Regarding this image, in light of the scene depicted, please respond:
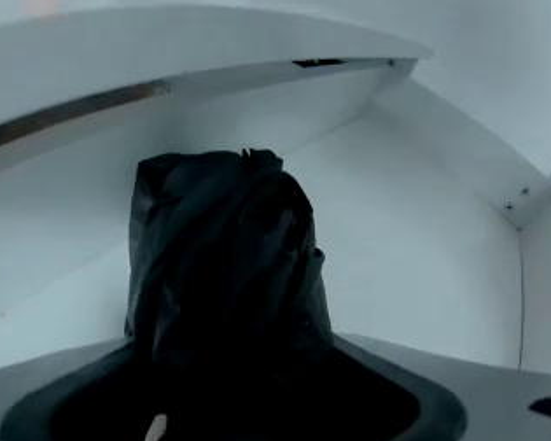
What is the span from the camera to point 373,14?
0.471m

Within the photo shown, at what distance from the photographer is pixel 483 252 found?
0.871 ft

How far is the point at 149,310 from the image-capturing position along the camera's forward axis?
0.087 m

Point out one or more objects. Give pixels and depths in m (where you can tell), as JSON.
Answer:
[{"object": "open white drawer", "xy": [429, 235]}, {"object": "black folded umbrella", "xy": [221, 268], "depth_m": 0.092}]

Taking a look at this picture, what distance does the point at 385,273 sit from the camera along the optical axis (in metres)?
0.205
